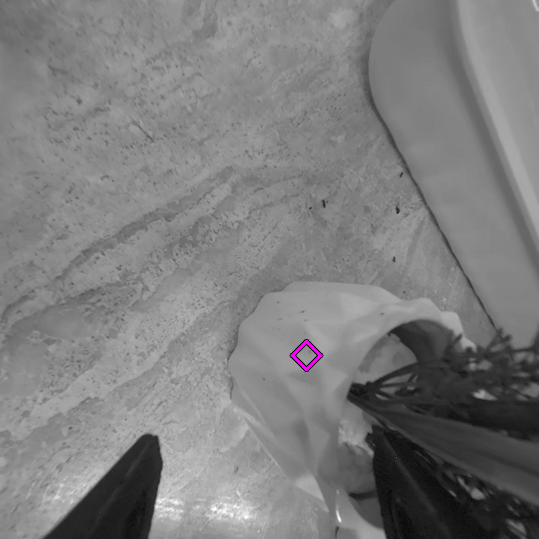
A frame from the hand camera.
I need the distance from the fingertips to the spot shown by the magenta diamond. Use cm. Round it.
Approx. 3 cm

